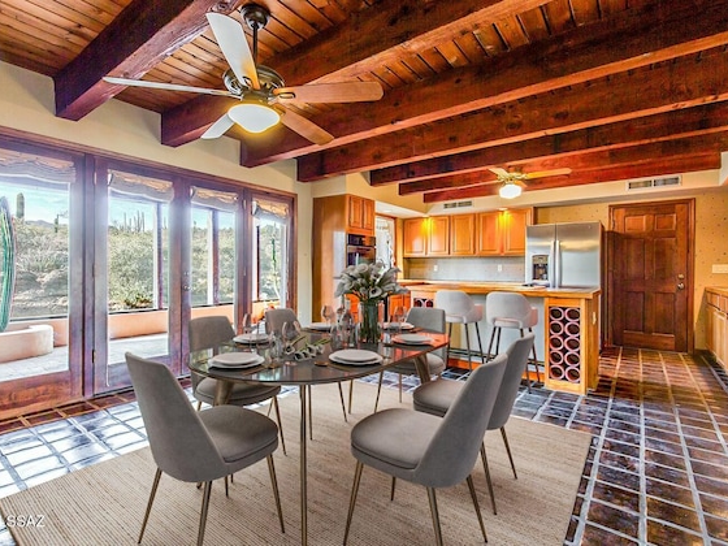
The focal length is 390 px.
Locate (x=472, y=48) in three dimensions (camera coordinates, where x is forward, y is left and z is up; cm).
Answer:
(263, -72, 151)

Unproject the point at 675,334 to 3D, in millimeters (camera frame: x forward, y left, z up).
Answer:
(5622, -4368, -870)

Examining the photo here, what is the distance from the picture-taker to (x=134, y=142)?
356 cm

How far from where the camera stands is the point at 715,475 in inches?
90.7

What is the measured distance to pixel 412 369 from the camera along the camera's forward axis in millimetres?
2926

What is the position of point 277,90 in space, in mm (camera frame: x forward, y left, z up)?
(2103, 476, 999)

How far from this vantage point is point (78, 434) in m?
2.63

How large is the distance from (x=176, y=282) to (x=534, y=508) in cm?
355

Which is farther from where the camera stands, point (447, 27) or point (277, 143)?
point (277, 143)

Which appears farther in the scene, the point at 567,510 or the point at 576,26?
the point at 576,26

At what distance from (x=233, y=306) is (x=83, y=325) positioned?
1.51 meters

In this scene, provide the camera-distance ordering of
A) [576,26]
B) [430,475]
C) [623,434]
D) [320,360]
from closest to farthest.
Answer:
[430,475] < [320,360] < [576,26] < [623,434]

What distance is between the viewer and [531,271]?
5.96m

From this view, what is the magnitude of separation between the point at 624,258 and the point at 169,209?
20.4 feet

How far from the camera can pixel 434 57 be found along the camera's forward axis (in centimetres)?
277

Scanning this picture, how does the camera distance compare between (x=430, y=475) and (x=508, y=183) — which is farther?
(x=508, y=183)

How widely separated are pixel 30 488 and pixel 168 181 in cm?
280

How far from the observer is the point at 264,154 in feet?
14.0

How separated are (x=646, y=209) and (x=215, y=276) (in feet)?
19.8

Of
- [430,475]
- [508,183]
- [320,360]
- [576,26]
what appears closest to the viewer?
[430,475]

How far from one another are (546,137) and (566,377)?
8.09 feet

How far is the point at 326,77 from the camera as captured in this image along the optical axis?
2432mm

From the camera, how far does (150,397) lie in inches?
55.0
